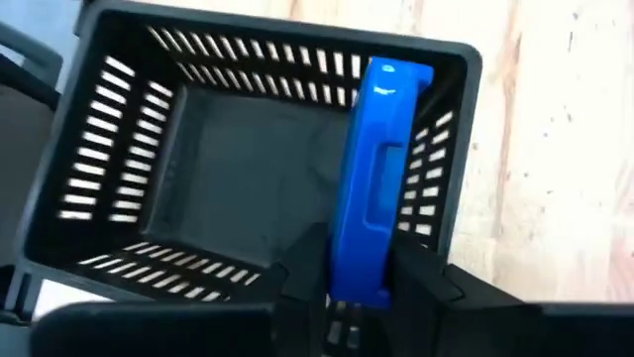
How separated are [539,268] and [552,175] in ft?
0.140

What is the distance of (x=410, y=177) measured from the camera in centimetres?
13.8

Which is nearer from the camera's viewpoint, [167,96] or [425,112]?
[425,112]

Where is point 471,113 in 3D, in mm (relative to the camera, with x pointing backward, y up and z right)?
(-104, 22, 50)

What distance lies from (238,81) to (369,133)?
10.3cm

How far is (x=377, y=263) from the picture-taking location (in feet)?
0.266

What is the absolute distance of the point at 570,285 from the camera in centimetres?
13.9

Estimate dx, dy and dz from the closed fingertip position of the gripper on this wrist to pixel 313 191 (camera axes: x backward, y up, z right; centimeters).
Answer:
(-4.9, 1.3, -1.3)

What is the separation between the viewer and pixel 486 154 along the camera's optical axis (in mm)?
152

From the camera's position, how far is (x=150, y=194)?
0.550 feet

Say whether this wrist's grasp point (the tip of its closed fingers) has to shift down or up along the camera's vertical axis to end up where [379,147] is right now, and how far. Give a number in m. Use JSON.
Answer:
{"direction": "up", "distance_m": 0.027}

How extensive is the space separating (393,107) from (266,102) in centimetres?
10.3

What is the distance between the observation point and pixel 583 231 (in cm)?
14.1

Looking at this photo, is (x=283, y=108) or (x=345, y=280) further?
(x=283, y=108)

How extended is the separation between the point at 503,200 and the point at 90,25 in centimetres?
19.4

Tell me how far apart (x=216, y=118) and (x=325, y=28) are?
0.083 meters

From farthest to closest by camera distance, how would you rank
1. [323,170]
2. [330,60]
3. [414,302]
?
[323,170] > [330,60] > [414,302]

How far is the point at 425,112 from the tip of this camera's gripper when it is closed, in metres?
0.064

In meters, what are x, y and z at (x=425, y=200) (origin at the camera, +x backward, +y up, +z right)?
(-0.116, -0.007, 0.039)

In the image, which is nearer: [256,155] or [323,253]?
[323,253]

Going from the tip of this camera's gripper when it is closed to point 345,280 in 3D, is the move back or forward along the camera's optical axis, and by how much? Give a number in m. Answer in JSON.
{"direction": "back", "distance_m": 0.028}

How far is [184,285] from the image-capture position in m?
0.127

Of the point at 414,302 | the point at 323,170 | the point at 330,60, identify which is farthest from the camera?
the point at 323,170

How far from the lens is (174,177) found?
172 millimetres

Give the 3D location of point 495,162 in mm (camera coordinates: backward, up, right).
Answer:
(-151, 9, 84)

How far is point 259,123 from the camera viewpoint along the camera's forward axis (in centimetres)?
16.8
